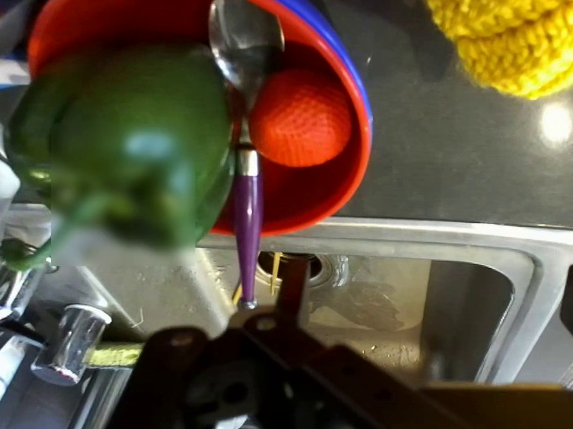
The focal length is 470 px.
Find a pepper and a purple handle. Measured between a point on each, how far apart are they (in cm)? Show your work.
Pepper: pixel (119, 128), depth ≈ 16.2 cm
Purple handle: pixel (249, 181), depth ≈ 23.0 cm
Difference in the image plane ≈ 3.2 cm
Depth difference = 23.0 − 16.2 = 6.8 cm
Total distance = √(difference in the image plane² + depth difference²) = √(3.2² + 6.8²) = 7.5 cm
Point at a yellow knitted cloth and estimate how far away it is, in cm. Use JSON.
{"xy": [530, 42], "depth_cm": 16.5}
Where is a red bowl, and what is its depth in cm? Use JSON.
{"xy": [79, 24], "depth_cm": 17.6}
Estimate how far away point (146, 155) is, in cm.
16.7
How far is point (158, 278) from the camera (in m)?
0.550
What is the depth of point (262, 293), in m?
0.707
